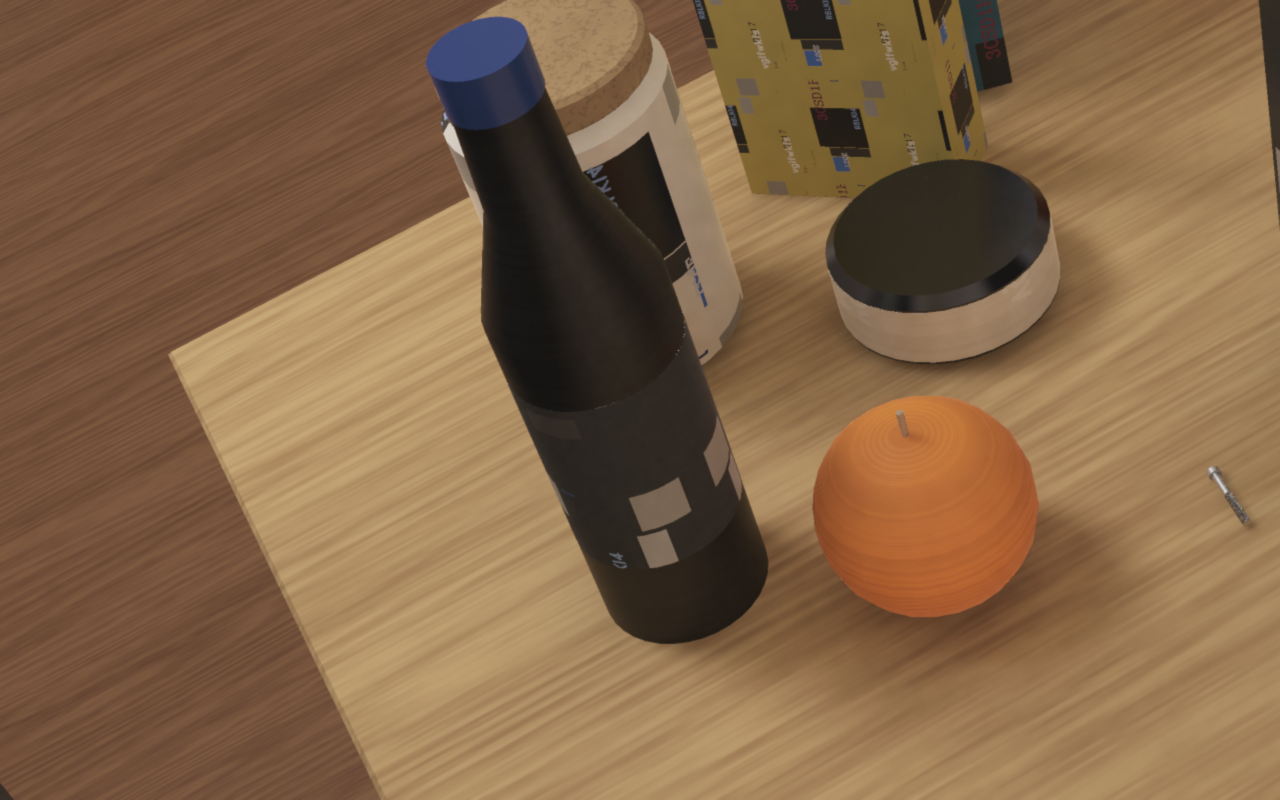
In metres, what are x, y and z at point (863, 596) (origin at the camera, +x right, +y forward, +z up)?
(0.073, 0.690, -0.064)

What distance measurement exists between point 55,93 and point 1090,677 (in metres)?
1.96

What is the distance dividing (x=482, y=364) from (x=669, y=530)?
196 millimetres

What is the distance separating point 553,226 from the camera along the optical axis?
62.1 cm

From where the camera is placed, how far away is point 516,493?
2.637 ft

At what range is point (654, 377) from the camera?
65.3 cm

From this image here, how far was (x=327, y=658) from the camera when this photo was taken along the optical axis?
2.524 feet

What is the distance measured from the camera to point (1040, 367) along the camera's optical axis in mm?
775

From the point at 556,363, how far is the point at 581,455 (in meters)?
0.04

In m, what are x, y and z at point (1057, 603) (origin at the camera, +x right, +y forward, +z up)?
(0.137, 0.696, -0.067)

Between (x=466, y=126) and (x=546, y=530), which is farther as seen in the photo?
(x=546, y=530)

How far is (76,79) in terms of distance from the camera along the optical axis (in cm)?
241.3

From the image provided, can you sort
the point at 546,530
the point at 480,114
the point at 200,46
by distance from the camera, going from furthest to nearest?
the point at 200,46 > the point at 546,530 > the point at 480,114

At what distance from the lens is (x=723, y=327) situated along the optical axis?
0.82 metres

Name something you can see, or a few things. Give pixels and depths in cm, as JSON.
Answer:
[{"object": "bolt", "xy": [1228, 494], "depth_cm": 70.4}, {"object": "can", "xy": [943, 261], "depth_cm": 77.7}]

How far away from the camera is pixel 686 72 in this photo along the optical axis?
209.0 cm

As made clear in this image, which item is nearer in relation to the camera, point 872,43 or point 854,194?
point 872,43

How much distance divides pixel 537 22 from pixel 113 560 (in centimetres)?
115.0
